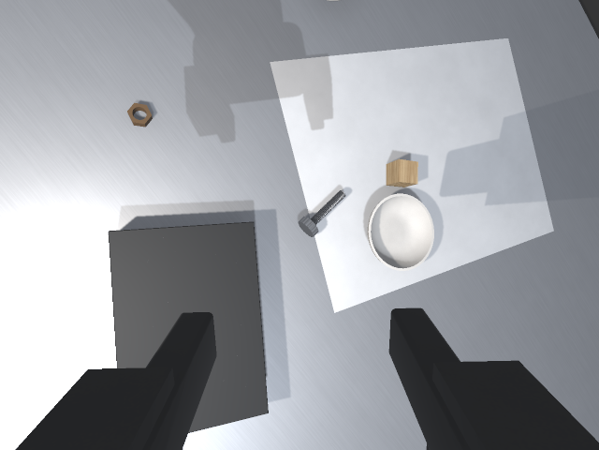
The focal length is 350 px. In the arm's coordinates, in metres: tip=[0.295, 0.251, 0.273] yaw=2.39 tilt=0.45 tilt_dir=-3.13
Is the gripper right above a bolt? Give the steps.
Bolt: pixel (320, 215)
Going straight down, the gripper lands at: (230, 282)
Gap right in the image ~ 0.103 m
Gap up in the image ~ 0.067 m
Image right, in the arm's axes = (cos(yaw), sin(yaw)) = (cos(2.39), sin(2.39)) = (-0.731, 0.683)
Image up, in the arm's axes = (-sin(yaw), cos(yaw)) = (-0.683, -0.731)
Move = gap right * image right + gap up * image up = 0.103 * (-0.731, 0.683) + 0.067 * (-0.683, -0.731) = (-0.121, 0.021) m
Target = tip + move = (0.295, 0.251) + (-0.121, 0.021) = (0.174, 0.272) m
Length of the move = sqrt((-0.121)**2 + 0.021**2) = 0.123 m
Lined up (within 0.02 m)? 0.123 >= 0.02, so no
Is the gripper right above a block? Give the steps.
Block: pixel (401, 173)
Going straight down, the gripper lands at: (230, 282)
Gap right in the image ~ 0.205 m
Gap up in the image ~ 0.115 m
Image right, in the arm's axes = (cos(yaw), sin(yaw)) = (cos(2.39), sin(2.39)) = (-0.731, 0.683)
Image up, in the arm's axes = (-sin(yaw), cos(yaw)) = (-0.683, -0.731)
Move = gap right * image right + gap up * image up = 0.205 * (-0.731, 0.683) + 0.115 * (-0.683, -0.731) = (-0.228, 0.056) m
Target = tip + move = (0.295, 0.251) + (-0.228, 0.056) = (0.067, 0.307) m
Length of the move = sqrt((-0.228)**2 + 0.056**2) = 0.235 m
Lined up (within 0.02 m)? 0.235 >= 0.02, so no
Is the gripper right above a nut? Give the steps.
Nut: pixel (139, 108)
Going straight down, the gripper lands at: (230, 282)
Gap right in the image ~ -0.082 m
Gap up in the image ~ 0.171 m
Image right, in the arm's axes = (cos(yaw), sin(yaw)) = (cos(2.39), sin(2.39)) = (-0.731, 0.683)
Image up, in the arm's axes = (-sin(yaw), cos(yaw)) = (-0.683, -0.731)
Move = gap right * image right + gap up * image up = -0.082 * (-0.731, 0.683) + 0.171 * (-0.683, -0.731) = (-0.057, -0.181) m
Target = tip + move = (0.295, 0.251) + (-0.057, -0.181) = (0.238, 0.070) m
Length of the move = sqrt((-0.057)**2 + (-0.181)**2) = 0.190 m
Lined up (within 0.02 m)? 0.190 >= 0.02, so no
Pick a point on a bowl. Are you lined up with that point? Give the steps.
Bowl: pixel (401, 232)
Going straight down, the gripper lands at: (230, 282)
Gap right in the image ~ 0.217 m
Gap up in the image ~ 0.046 m
Image right, in the arm's axes = (cos(yaw), sin(yaw)) = (cos(2.39), sin(2.39)) = (-0.731, 0.683)
Image up, in the arm's axes = (-sin(yaw), cos(yaw)) = (-0.683, -0.731)
Move = gap right * image right + gap up * image up = 0.217 * (-0.731, 0.683) + 0.046 * (-0.683, -0.731) = (-0.190, 0.115) m
Target = tip + move = (0.295, 0.251) + (-0.190, 0.115) = (0.105, 0.366) m
Length of the move = sqrt((-0.190)**2 + 0.115**2) = 0.222 m
Lined up (within 0.02 m)? 0.222 >= 0.02, so no
